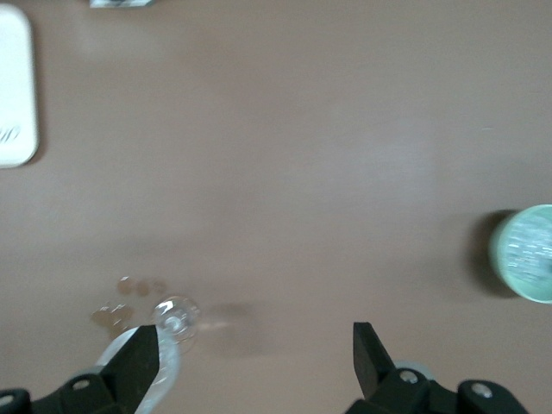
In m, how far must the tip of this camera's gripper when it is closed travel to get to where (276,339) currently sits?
0.357

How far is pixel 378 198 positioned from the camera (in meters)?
0.495

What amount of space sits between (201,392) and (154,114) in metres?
0.416

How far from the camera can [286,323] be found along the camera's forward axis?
49.5 cm

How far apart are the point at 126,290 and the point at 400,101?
0.491m

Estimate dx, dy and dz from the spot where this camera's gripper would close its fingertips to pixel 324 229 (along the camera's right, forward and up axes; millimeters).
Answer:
(80, 329, 28)

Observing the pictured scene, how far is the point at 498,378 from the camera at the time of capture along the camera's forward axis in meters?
0.506

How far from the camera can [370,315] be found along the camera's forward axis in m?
0.498

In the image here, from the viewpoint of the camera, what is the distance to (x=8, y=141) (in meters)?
0.474

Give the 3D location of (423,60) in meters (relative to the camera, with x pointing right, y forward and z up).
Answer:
(0.217, 0.492, 0.219)

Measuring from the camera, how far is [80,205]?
48.2cm

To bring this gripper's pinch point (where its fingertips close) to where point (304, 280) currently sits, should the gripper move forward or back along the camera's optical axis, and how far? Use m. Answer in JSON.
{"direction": "forward", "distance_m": 0.330}

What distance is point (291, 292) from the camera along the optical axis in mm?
494

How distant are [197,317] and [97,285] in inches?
6.05

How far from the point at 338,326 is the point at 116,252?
34.6 cm

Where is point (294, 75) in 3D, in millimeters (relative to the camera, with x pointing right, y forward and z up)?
(24, 487, 194)

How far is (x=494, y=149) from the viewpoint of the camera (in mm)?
499

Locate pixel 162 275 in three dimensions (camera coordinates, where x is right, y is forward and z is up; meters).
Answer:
(-0.169, 0.487, -0.098)

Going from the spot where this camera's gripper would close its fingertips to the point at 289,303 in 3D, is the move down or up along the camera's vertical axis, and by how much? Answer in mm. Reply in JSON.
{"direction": "down", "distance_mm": 81}

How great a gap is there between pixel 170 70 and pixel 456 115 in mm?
428

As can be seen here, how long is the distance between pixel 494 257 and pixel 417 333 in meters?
0.157

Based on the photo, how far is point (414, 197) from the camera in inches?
19.53
